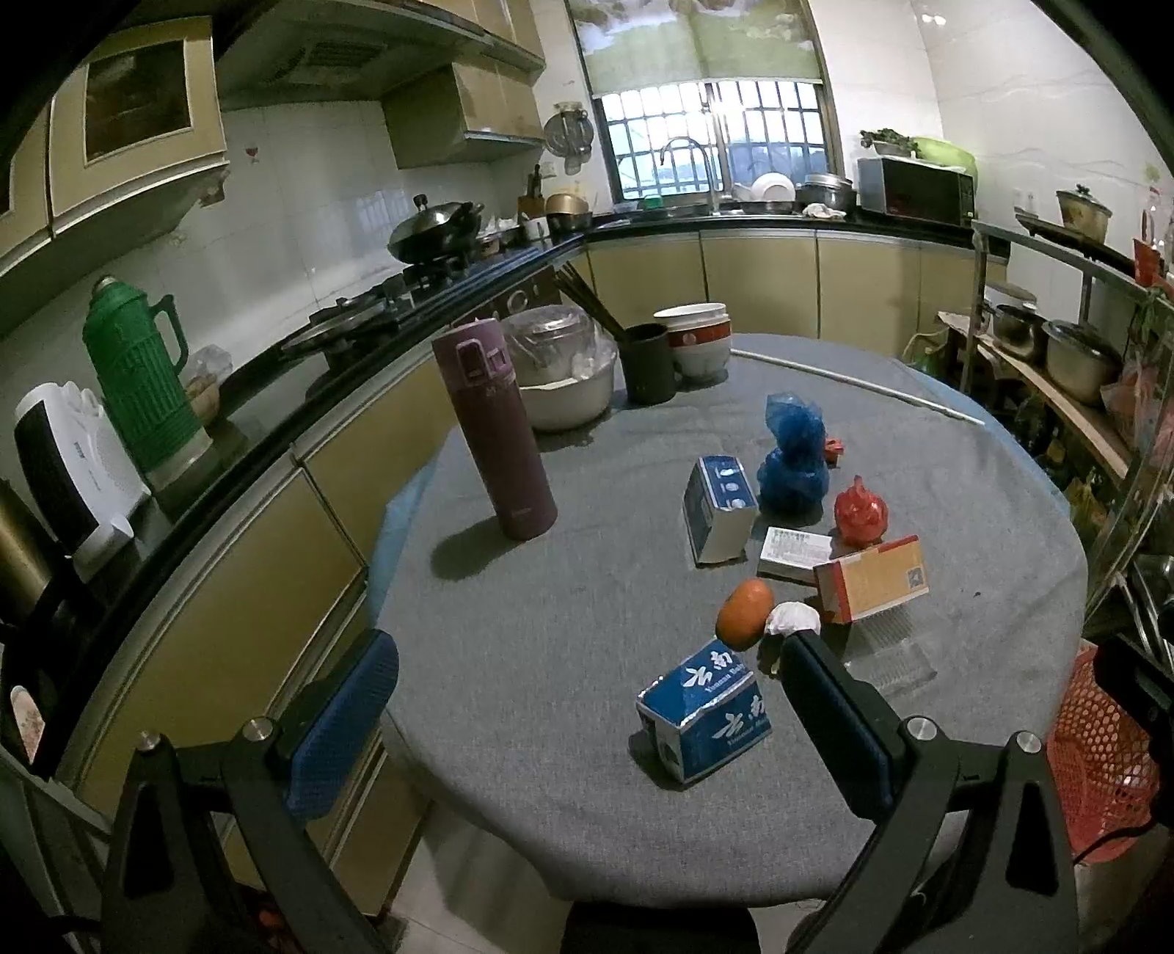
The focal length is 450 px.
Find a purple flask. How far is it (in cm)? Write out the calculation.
Position in the image: (495, 433)
Opposite edges: (465, 441), (530, 420)
Size in the image = √((530 − 465)² + (441 − 420)²) = 68 px
Real size ≈ 6.4 cm
Depth = focal length × real size / size in the image = 450 × 6.4 / 68 = 42.4 cm
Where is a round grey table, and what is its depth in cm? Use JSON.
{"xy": [558, 792], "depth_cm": 26.3}
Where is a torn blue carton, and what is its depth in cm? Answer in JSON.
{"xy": [709, 716], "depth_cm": 23.2}
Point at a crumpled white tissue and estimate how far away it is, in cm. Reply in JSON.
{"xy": [792, 620], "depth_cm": 29.2}
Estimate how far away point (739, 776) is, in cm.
24.6
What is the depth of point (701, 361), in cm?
64.0
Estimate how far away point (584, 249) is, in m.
1.520
